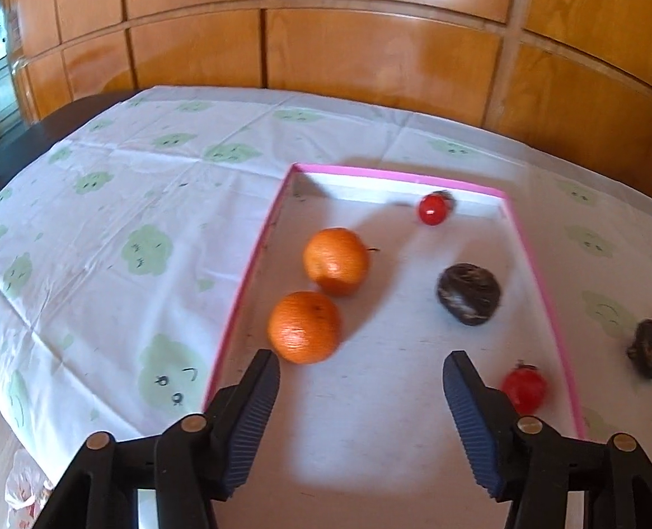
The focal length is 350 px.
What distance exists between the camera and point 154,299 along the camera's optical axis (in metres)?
0.221

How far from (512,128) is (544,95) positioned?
7.3 centimetres

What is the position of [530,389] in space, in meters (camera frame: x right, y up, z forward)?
(0.108, -0.068, 0.151)

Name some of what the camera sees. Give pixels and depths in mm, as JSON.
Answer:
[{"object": "pink-rimmed tray", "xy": [245, 286], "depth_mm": 193}, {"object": "wooden panelled wall", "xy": [362, 15], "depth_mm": 398}, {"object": "dark brown fruit", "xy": [468, 293], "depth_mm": 194}]

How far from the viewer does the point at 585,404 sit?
16.4cm

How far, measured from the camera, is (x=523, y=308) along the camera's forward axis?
211 millimetres

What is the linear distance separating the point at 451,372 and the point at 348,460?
8.6 centimetres

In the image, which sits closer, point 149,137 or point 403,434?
point 403,434

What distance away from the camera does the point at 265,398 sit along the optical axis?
9.8 centimetres

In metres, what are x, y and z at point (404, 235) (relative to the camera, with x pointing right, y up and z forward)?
(0.060, 0.022, 0.261)

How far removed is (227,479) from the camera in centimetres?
6.4

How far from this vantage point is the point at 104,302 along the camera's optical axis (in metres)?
0.219

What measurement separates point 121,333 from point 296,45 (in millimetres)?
483

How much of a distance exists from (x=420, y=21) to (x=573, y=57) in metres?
0.220

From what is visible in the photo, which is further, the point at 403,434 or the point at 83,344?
the point at 83,344

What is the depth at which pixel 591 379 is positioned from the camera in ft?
0.577

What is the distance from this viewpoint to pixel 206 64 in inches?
21.55

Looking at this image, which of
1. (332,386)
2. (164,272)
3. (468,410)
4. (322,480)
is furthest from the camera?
(164,272)
